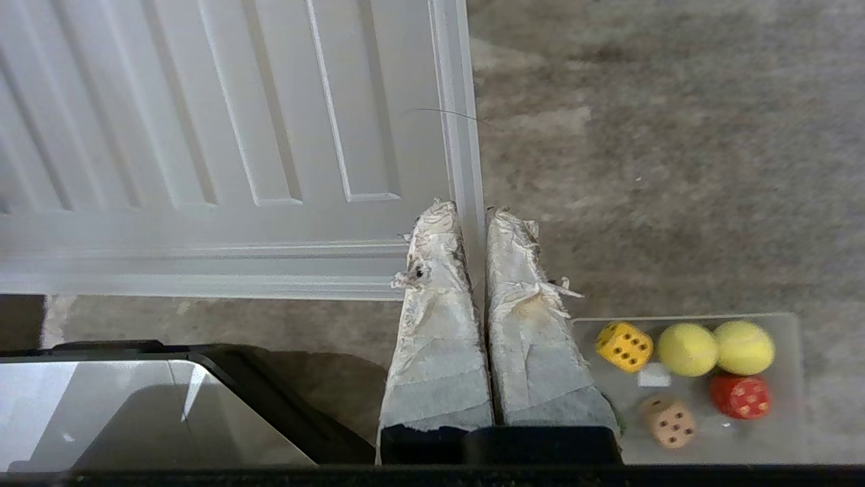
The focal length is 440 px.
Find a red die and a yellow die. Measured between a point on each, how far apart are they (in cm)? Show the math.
Red die: pixel (741, 396), depth ≈ 53.5 cm
Yellow die: pixel (624, 346), depth ≈ 54.4 cm
Gap in the image plane ≈ 15.6 cm
Depth gap = 54.4 - 53.5 = 0.9 cm
Distance = √(gap in the image plane² + depth gap²) = √(15.6² + 0.9²) = 15.6 cm
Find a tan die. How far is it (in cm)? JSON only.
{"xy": [670, 423], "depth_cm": 53.8}
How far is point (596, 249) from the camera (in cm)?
60.7
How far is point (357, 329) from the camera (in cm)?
61.9
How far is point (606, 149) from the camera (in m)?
0.615
